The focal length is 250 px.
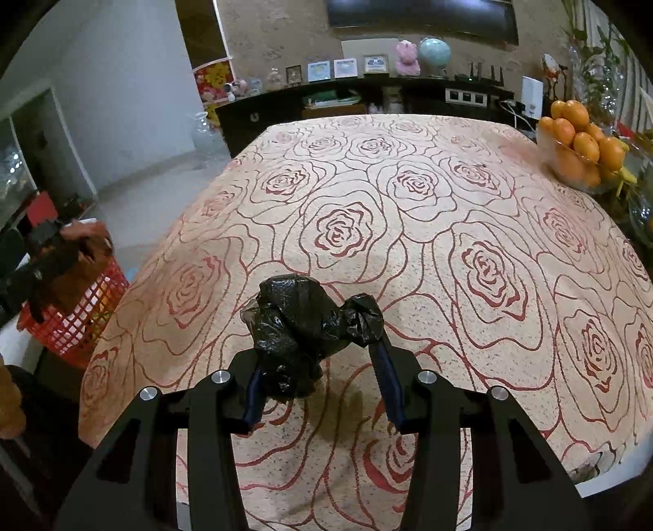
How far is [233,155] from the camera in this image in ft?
4.650

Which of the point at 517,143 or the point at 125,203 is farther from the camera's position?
the point at 125,203

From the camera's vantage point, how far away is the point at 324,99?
1.183m

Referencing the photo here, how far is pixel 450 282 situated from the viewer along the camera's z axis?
0.174m

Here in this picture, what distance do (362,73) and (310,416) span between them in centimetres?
144.7

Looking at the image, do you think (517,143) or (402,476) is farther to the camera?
(517,143)

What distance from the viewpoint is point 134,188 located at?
6.341ft

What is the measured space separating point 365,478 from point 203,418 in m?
0.096

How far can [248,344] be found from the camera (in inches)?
6.47

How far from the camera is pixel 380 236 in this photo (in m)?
0.220

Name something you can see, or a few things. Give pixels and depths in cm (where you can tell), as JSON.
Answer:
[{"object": "basket", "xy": [78, 315]}, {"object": "scrunched black plastic bag", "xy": [298, 327], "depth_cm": 9.2}, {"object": "rose-patterned tablecloth", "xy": [408, 204], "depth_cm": 24.7}]

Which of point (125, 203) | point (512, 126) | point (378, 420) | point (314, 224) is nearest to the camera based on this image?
point (378, 420)

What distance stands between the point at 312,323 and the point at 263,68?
6.319 ft

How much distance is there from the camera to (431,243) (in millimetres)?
204

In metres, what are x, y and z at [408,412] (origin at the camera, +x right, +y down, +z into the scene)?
(0.025, 0.042, 0.062)

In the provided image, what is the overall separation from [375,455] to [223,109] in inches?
63.70

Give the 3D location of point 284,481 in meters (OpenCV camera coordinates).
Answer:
(-0.022, 0.114, 0.099)

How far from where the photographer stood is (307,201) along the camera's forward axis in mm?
278
